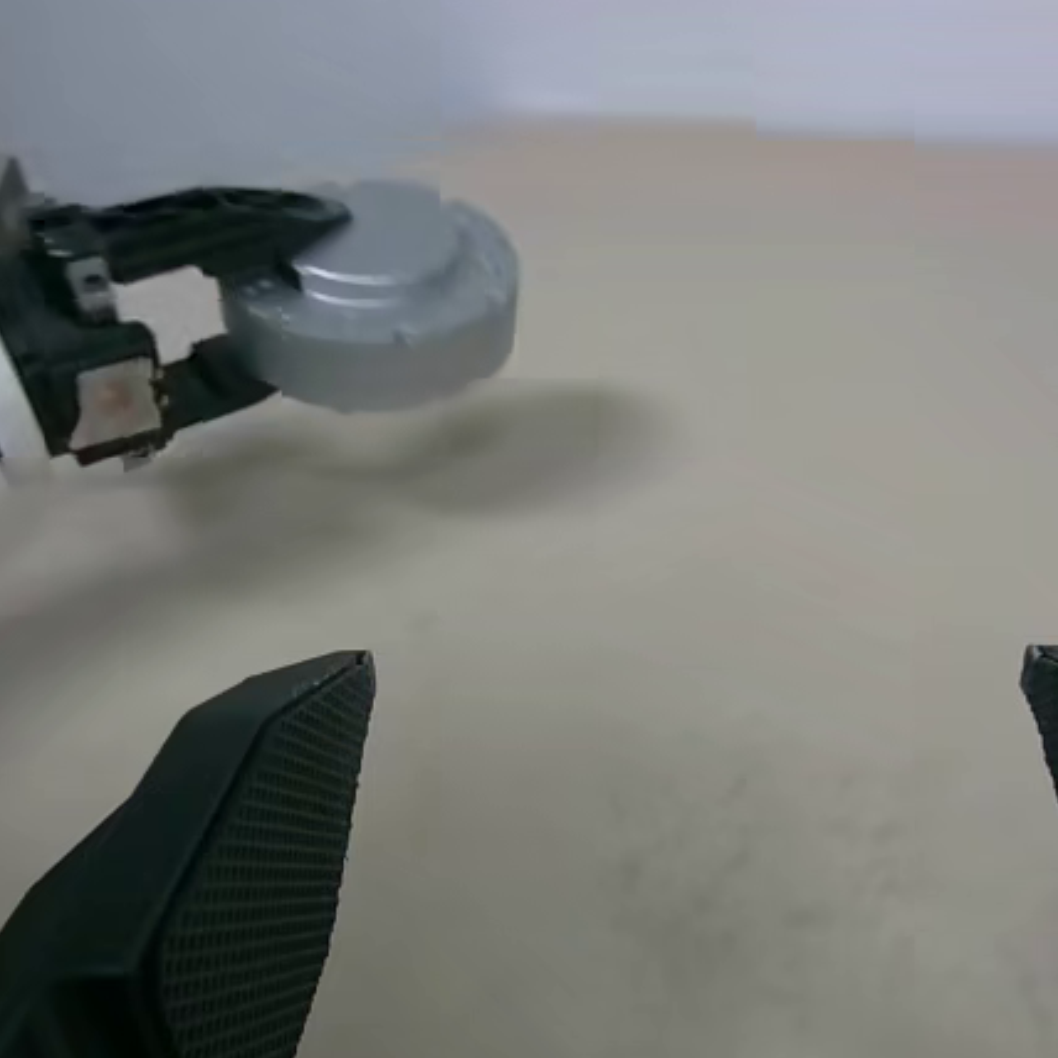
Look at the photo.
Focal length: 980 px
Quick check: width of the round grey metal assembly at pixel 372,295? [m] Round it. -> About 0.08 m
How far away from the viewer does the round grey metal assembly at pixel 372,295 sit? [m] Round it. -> About 0.27 m
